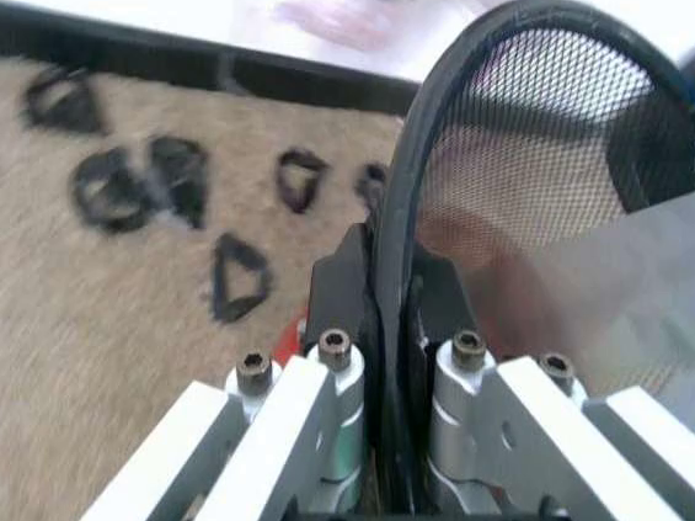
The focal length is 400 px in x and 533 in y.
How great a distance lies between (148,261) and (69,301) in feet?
0.209

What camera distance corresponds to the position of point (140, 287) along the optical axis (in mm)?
349

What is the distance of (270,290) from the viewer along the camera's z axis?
0.401 m

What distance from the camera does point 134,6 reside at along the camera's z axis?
0.326 metres

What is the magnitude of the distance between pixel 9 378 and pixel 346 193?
1.080 feet

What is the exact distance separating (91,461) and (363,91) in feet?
1.255

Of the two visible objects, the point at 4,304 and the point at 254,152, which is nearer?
the point at 4,304

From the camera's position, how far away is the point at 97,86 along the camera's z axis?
36.6 cm

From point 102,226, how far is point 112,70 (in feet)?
0.375

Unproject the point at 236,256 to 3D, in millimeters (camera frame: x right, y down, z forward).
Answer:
(-109, -3, 393)

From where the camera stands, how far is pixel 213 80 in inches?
16.04

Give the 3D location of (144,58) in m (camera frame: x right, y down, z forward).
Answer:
(-0.191, -0.142, 0.368)

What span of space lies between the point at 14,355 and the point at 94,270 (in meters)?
0.071

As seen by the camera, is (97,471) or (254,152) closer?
(97,471)

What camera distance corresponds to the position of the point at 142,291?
34.9 centimetres

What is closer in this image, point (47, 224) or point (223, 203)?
point (47, 224)

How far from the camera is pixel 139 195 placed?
364 mm

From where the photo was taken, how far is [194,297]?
1.207 ft

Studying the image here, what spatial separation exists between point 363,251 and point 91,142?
339 mm

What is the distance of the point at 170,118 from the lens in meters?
0.392

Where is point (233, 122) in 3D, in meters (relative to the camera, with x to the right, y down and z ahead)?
(-0.122, -0.110, 0.423)
